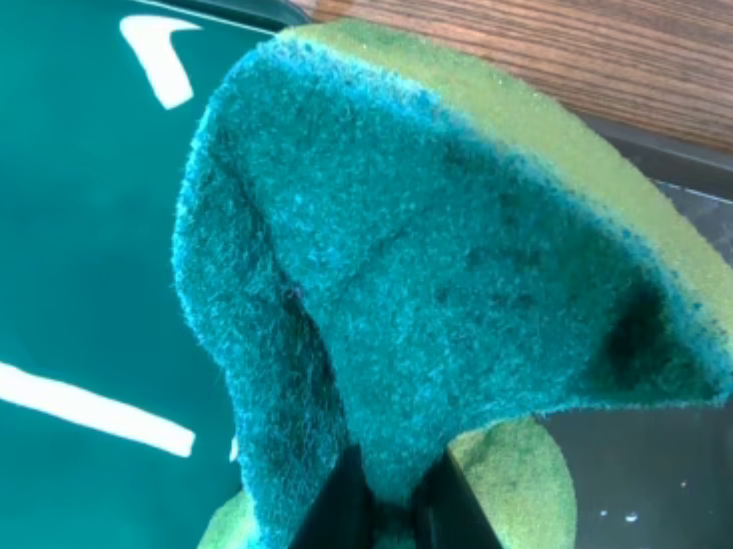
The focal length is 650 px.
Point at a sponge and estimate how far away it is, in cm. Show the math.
Position in the image: (450, 278)
Edges: (296, 29), (464, 432)
Apparent size = sqrt((464 - 296)^2 + (432 - 29)^2) = 437 px
Actual size: about 5.3 cm
Distance from the camera = focal length * actual size / apparent size = 650 * 5.3 / 437 = 7.9 cm
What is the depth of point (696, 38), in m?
0.211
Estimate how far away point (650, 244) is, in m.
0.073
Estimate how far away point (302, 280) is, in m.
0.082
